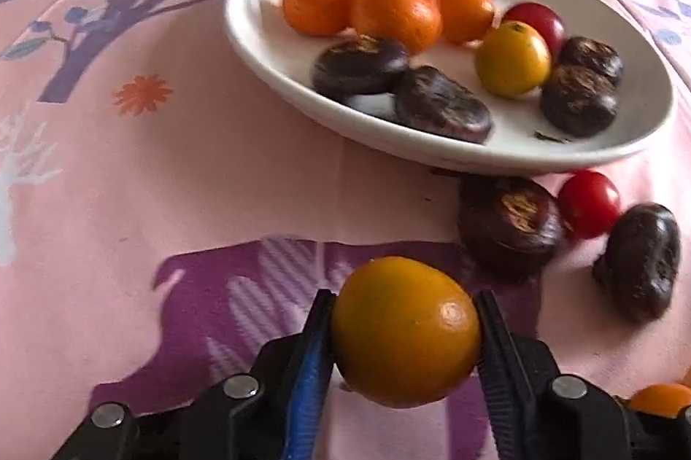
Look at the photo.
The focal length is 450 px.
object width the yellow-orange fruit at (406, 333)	3 centimetres
